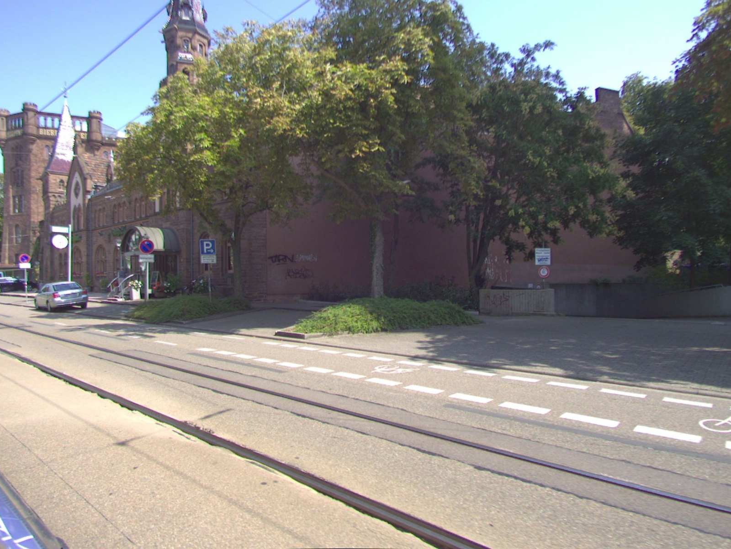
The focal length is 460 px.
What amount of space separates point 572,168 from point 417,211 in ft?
24.6

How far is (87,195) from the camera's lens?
38.3 m

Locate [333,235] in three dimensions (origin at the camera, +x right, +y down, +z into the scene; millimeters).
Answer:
(-1812, -2146, 25575)

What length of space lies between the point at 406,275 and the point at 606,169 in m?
13.2

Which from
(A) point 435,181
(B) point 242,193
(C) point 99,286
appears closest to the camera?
(B) point 242,193

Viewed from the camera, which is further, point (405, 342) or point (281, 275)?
point (281, 275)

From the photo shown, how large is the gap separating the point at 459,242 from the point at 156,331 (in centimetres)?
1972

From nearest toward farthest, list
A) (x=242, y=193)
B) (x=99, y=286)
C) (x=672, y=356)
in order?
(x=672, y=356)
(x=242, y=193)
(x=99, y=286)

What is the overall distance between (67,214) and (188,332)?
35.5 meters

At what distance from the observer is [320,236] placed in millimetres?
25261

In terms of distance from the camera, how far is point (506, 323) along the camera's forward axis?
1465 centimetres

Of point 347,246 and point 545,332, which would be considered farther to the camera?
point 347,246

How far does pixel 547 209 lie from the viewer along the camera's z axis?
16923mm

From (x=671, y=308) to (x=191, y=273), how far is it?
2509cm

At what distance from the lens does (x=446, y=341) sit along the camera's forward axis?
11.1m

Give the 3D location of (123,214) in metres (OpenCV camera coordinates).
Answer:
(-18.63, -4.45, 34.31)

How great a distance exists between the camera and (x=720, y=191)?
59.3 ft

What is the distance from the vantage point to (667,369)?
24.7 feet

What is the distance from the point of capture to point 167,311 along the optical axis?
16.7m

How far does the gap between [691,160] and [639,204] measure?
266cm

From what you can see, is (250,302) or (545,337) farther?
(250,302)

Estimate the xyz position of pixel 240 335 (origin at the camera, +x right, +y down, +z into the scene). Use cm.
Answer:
(-361, 171, 1299)

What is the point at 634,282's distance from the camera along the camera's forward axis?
1372 inches
